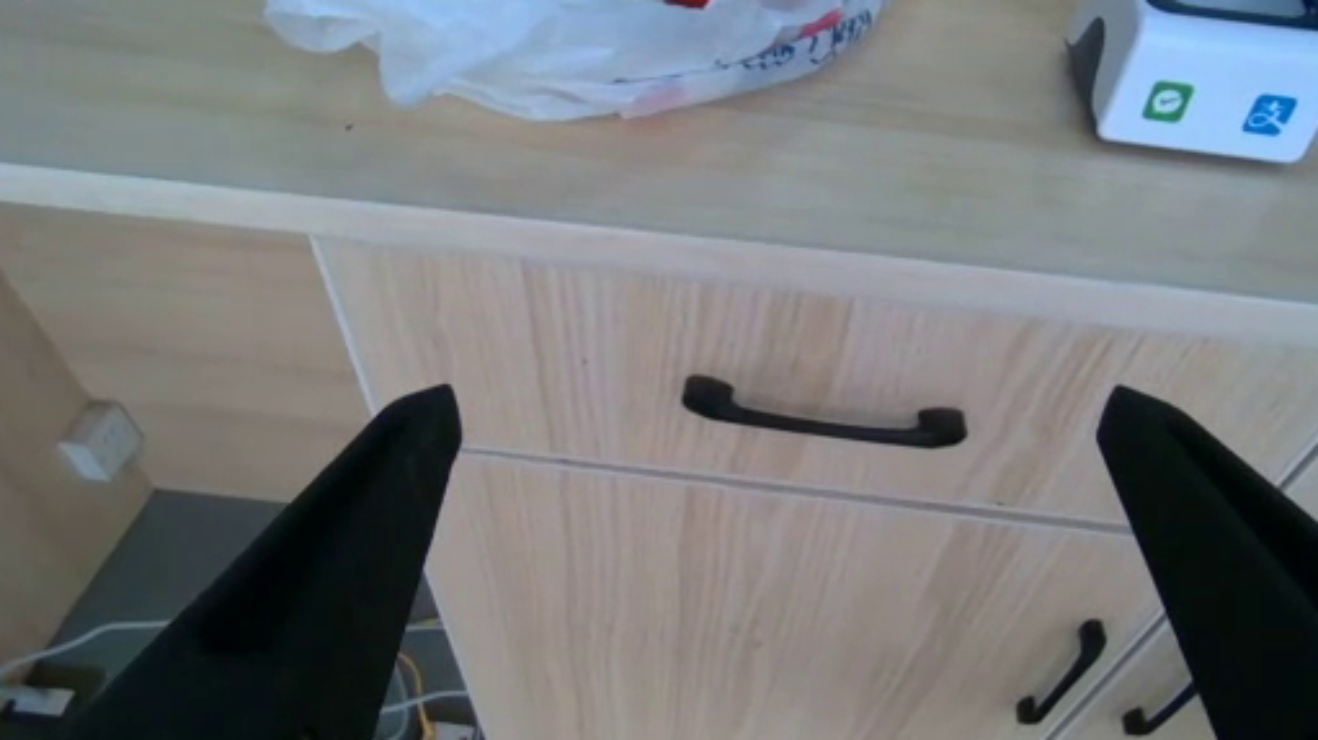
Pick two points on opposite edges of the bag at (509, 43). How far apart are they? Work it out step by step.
True size ≈ 24.2 cm
Endpoints: (295, 43), (849, 43)
Apparent size = 849 − 295 = 554 px
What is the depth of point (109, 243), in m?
0.982
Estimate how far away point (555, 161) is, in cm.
35.3
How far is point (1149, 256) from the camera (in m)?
0.332
